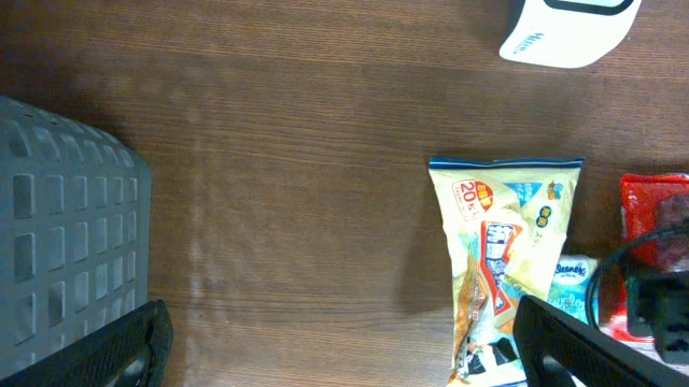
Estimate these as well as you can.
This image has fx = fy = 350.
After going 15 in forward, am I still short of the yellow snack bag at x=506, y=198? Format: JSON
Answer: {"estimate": false}
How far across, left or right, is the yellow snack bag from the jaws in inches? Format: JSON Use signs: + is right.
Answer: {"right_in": 5.8}
